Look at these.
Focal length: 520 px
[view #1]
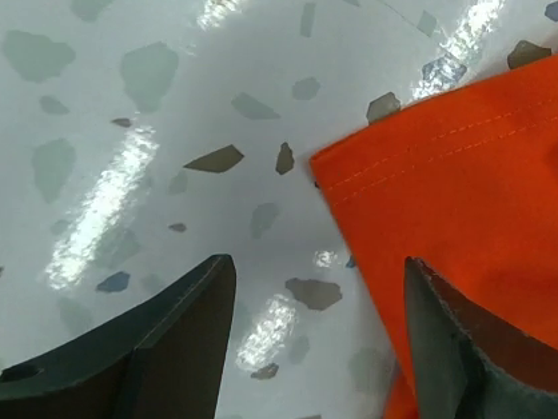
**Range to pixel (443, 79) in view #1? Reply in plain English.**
Pixel (443, 79) in view #1 sits 6.6 inches from the camera.

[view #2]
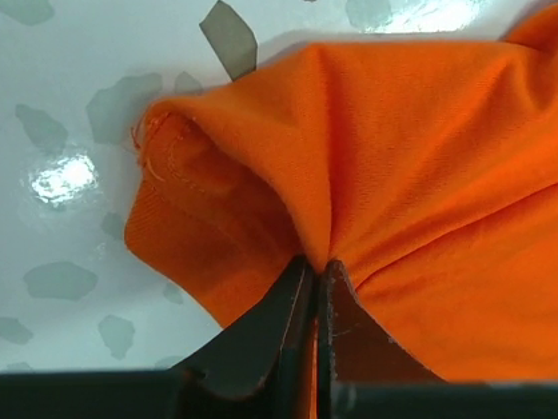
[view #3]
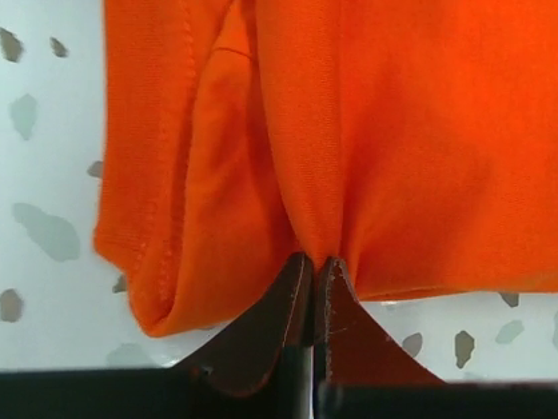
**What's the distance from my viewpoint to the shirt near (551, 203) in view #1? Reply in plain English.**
The z-distance from the camera to the shirt near (551, 203) in view #1 is 6.5 inches.

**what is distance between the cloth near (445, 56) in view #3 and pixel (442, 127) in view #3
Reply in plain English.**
A straight line from the cloth near (445, 56) in view #3 to pixel (442, 127) in view #3 would be 0.9 inches long.

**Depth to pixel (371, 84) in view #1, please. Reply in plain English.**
Pixel (371, 84) in view #1 sits 6.6 inches from the camera.

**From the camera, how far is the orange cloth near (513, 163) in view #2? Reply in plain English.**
Looking through the camera, the orange cloth near (513, 163) in view #2 is about 6.4 inches away.

